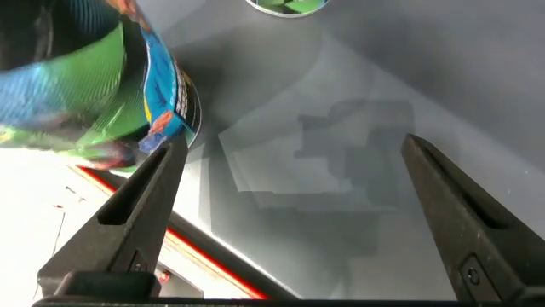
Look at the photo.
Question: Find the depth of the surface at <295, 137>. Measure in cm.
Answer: 16.0 cm.

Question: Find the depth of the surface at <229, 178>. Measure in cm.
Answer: 15.4 cm.

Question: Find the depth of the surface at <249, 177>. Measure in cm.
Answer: 15.4 cm.

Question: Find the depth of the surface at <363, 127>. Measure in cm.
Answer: 16.5 cm.

